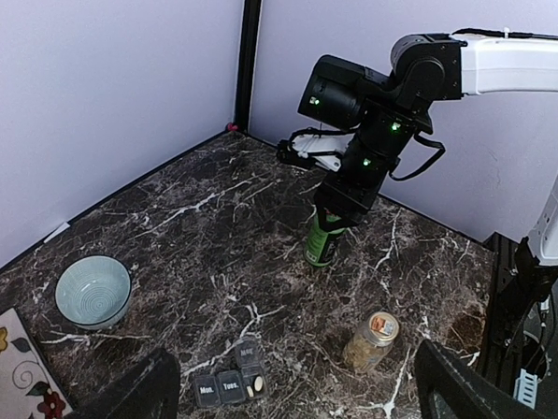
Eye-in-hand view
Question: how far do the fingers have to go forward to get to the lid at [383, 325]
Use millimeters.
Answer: Approximately 185 mm.

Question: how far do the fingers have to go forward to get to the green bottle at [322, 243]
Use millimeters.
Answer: Approximately 346 mm.

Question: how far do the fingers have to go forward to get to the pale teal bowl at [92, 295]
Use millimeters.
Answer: Approximately 222 mm.

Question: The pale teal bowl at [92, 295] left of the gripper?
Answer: yes

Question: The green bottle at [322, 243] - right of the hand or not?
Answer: yes

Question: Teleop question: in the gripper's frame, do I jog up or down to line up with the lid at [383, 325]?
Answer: In gripper coordinates, pointing straight at the lid at [383, 325] requires the gripper to move down.

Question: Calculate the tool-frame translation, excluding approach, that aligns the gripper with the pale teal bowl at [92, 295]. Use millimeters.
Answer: The gripper should go 281 mm left and 191 mm down.

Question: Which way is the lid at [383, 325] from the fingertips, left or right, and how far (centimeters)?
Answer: Close to 10.2 cm right.

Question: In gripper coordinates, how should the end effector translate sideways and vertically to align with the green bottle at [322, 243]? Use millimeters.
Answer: The in-plane displacement from the gripper axis to the green bottle at [322, 243] amounts to 43 mm right and 172 mm down.

